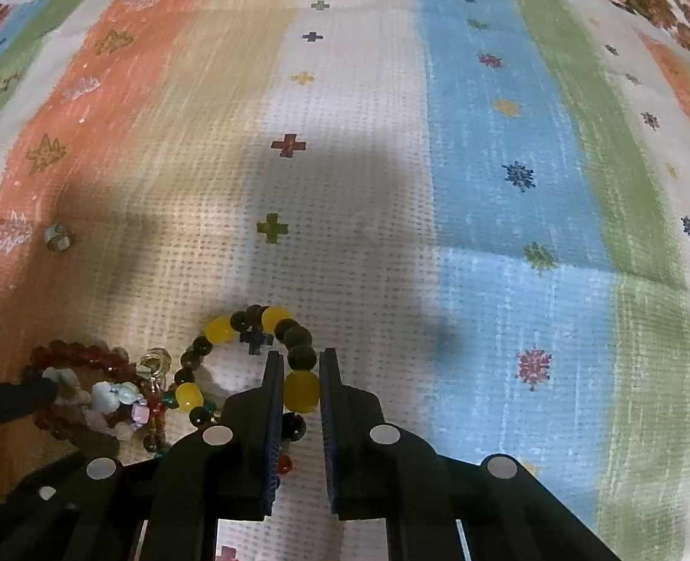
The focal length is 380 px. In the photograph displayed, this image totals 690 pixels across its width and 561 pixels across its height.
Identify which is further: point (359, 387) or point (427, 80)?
point (427, 80)

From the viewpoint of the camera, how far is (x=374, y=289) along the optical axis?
0.595 feet

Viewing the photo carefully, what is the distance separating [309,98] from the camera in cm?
22.3

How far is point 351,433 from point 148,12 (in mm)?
393

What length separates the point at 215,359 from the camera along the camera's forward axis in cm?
16.9

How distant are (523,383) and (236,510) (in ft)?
0.50

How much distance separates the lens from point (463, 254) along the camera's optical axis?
0.621 ft

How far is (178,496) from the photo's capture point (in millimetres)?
57

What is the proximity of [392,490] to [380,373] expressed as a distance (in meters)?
0.10

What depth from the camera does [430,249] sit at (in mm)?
189

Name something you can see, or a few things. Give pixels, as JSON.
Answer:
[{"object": "yellow-and-dark bead bracelet", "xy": [239, 325]}]

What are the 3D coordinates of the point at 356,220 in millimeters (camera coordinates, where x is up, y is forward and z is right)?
(31, 193, 6)

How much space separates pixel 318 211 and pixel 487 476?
155 millimetres

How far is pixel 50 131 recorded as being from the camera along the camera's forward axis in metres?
0.21

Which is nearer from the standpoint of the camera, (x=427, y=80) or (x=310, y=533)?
(x=310, y=533)

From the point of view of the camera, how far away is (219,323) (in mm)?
170

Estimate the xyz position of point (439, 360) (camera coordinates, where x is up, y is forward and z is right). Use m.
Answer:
(-0.037, 0.172, 0.045)

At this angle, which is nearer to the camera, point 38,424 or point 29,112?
point 38,424
